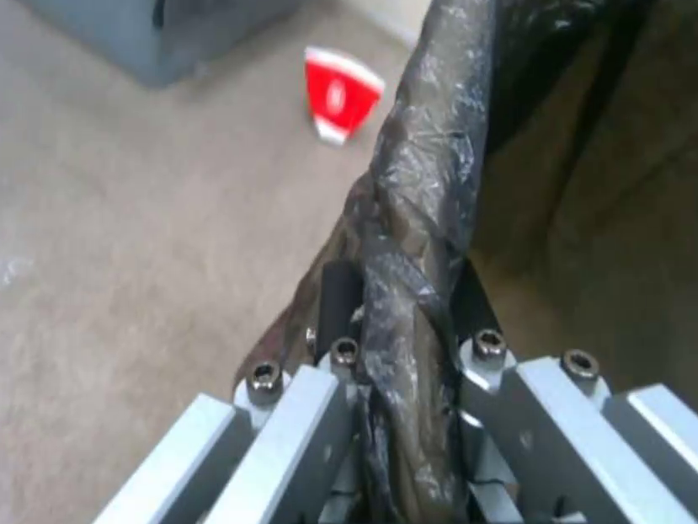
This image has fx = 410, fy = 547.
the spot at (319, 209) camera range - 67.2 cm
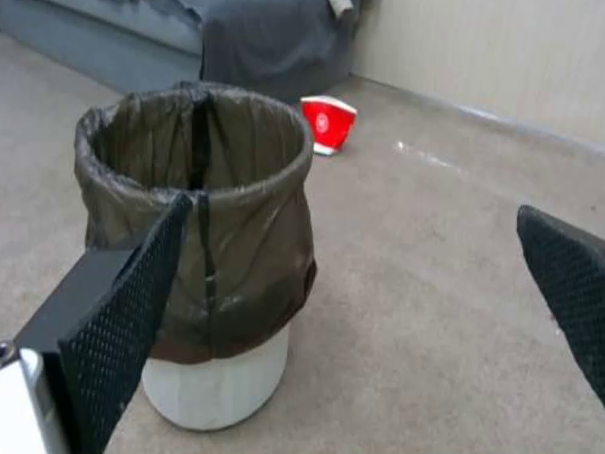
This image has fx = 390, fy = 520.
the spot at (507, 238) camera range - 81.0 cm
